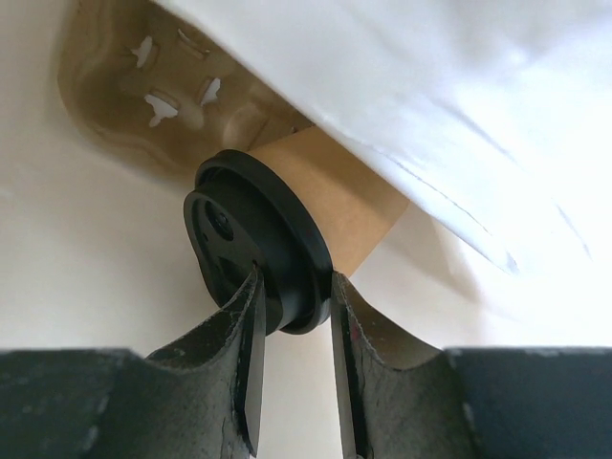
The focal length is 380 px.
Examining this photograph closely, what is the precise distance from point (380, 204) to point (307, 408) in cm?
23.6

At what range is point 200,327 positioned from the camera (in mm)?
92

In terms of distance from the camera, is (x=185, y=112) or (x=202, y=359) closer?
(x=202, y=359)

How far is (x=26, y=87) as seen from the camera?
0.762 feet

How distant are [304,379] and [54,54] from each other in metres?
0.292

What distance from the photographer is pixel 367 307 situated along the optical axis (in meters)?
0.105

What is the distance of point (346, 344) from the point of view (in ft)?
0.284

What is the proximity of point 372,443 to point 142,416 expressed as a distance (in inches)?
1.85

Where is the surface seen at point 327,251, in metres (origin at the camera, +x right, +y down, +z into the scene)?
(0.008, 0.008, 0.135)

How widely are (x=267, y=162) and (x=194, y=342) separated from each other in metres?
0.076

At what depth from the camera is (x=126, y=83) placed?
0.783ft

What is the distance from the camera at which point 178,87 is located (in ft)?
0.805

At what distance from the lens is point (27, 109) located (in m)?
0.239

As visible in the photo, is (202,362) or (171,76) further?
(171,76)

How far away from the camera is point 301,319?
6.21 inches

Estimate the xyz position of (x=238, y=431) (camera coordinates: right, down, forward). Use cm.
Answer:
(-1.3, 3.9, 7.3)

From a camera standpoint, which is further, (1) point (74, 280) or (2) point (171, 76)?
(1) point (74, 280)

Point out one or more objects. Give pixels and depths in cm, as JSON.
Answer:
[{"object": "brown moulded-pulp carrier", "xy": [143, 95], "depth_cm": 24.5}, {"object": "small tan kraft-paper cup", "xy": [330, 202], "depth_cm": 13.9}, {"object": "round black plastic lid", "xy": [251, 234], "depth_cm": 13.0}]
